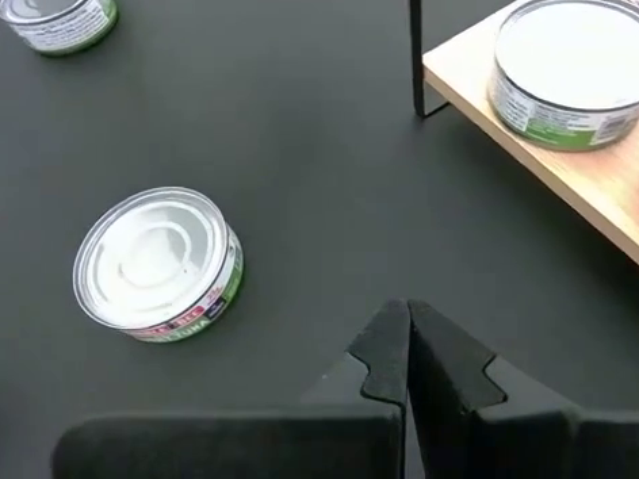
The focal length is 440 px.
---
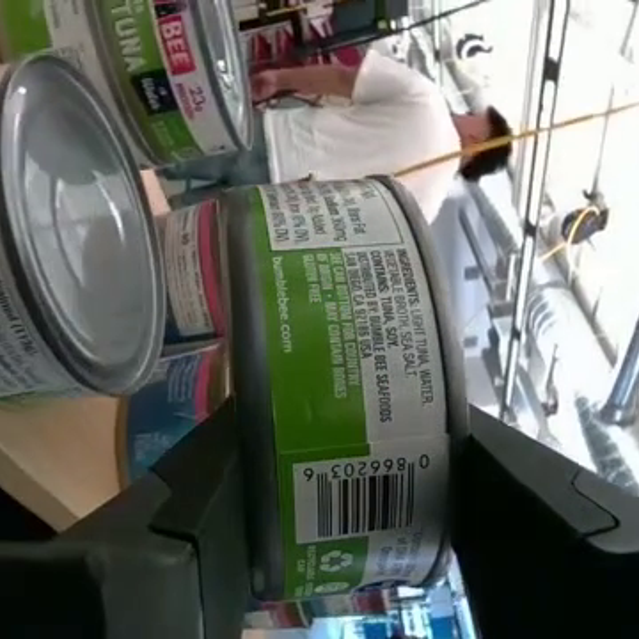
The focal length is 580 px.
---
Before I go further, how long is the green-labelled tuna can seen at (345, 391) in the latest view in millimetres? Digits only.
68

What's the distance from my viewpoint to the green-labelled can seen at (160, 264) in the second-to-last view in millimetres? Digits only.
235

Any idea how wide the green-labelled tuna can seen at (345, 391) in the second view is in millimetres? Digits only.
33

